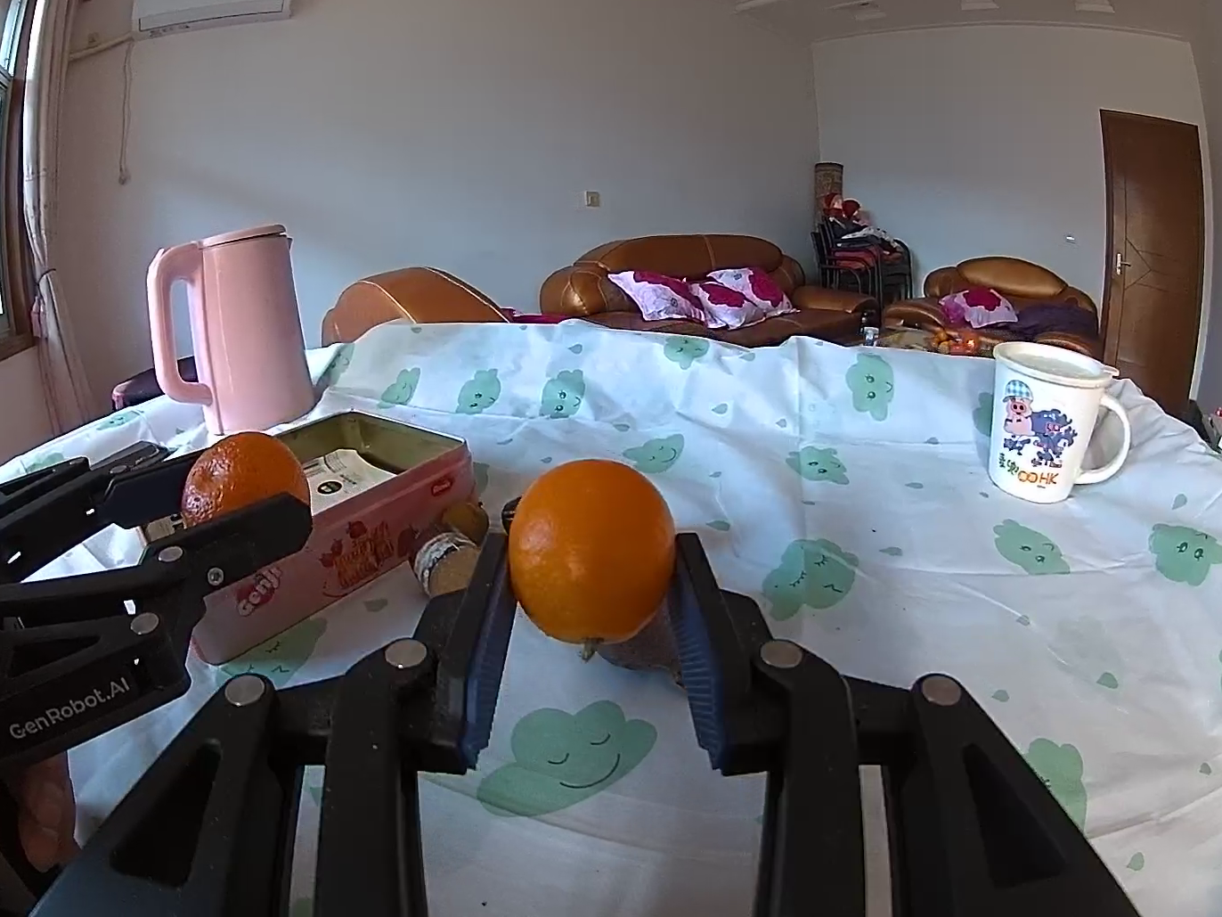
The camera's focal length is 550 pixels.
If a text caption were centered exactly between the white mug and the small orange @ 592,532, on which side of the caption would the small orange @ 592,532 be: left or right?
Answer: Left
In 'from the camera, the pink kettle is on the ___ of the small orange @ 592,532', which option is incorrect, left or right?
Answer: Right
From the camera's viewpoint, should the white mug be moved left or right to close the sideways gap to the pink kettle?
Answer: Left
Cutting a taut straight cable from the camera to each object, which object, the white mug or the pink kettle, gets the shorter cable?
Answer: The white mug
Dragging both straight at the camera, does the small orange @ 592,532 reach it after the pink kettle?
Answer: No
